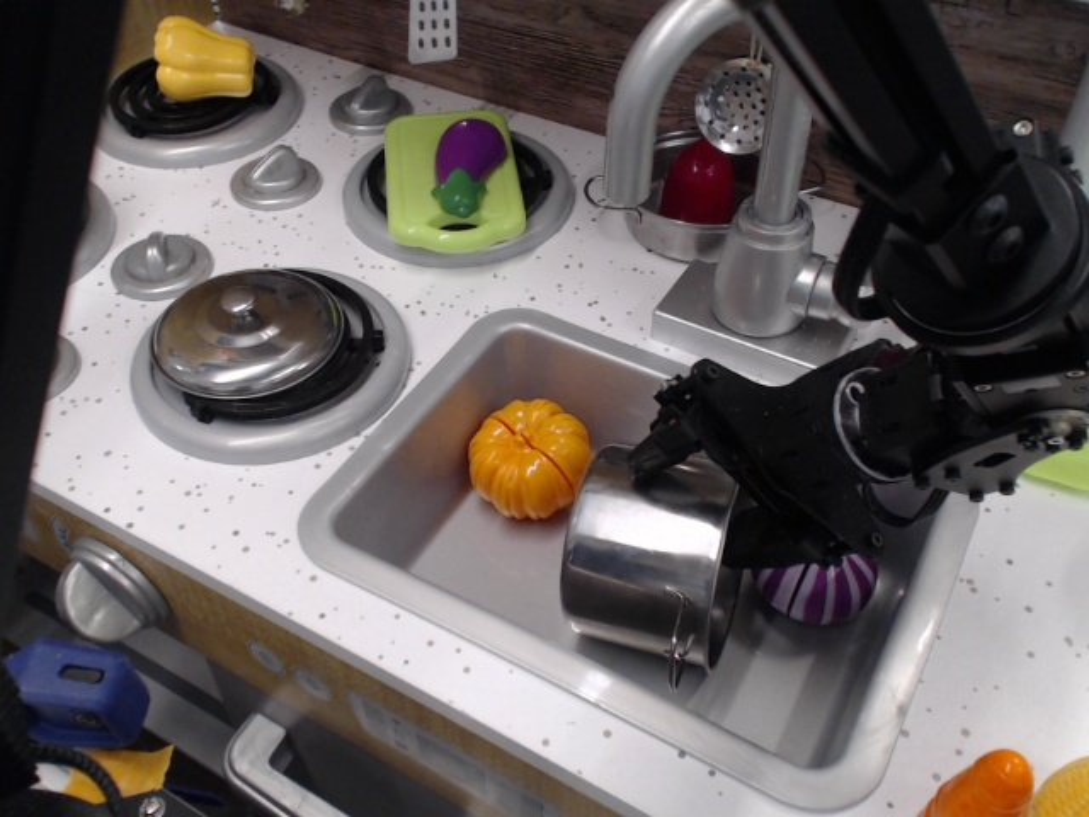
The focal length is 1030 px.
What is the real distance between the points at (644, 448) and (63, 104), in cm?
32.2
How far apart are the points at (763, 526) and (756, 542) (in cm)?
0.9
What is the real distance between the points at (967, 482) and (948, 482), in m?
0.006
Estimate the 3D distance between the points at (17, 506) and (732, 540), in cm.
34.0
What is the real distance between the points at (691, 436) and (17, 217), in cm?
30.2
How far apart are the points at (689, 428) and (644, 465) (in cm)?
3.8
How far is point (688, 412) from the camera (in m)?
0.387
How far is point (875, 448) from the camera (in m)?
0.335
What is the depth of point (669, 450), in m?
0.400
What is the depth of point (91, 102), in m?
0.105
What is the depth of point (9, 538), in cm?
13.2
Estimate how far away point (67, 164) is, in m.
0.108
